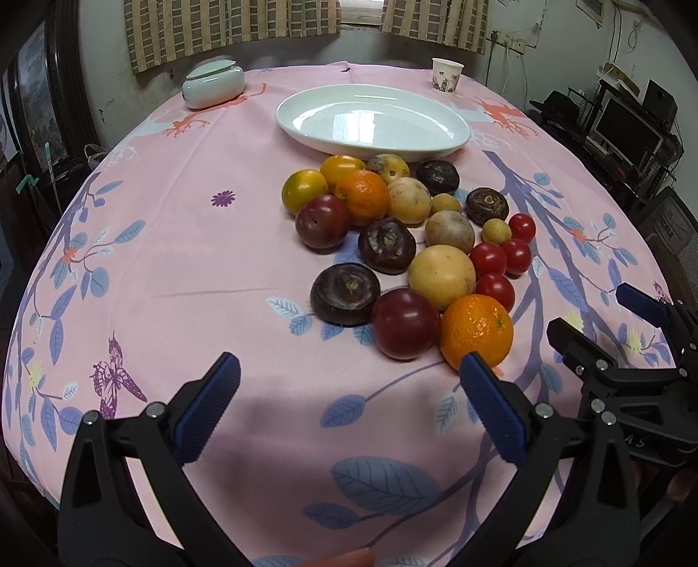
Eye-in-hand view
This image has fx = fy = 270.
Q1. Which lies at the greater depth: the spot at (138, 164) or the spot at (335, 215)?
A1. the spot at (138, 164)

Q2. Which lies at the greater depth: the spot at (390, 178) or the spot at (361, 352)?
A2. the spot at (390, 178)

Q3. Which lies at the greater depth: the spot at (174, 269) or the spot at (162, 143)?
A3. the spot at (162, 143)

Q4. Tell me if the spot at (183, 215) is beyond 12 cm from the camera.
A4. yes

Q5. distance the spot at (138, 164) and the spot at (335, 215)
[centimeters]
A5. 33.2 cm

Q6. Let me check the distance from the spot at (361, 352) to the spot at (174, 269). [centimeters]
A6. 15.9 cm

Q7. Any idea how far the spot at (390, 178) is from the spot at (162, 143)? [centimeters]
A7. 36.1 cm

